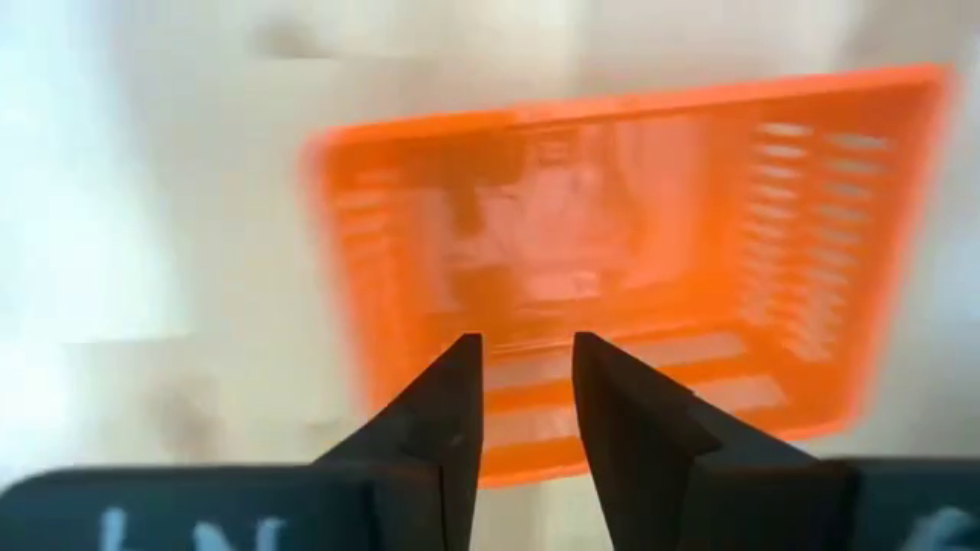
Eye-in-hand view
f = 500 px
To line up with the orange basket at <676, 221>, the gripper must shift right.
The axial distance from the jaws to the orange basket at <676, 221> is 0.087 m.
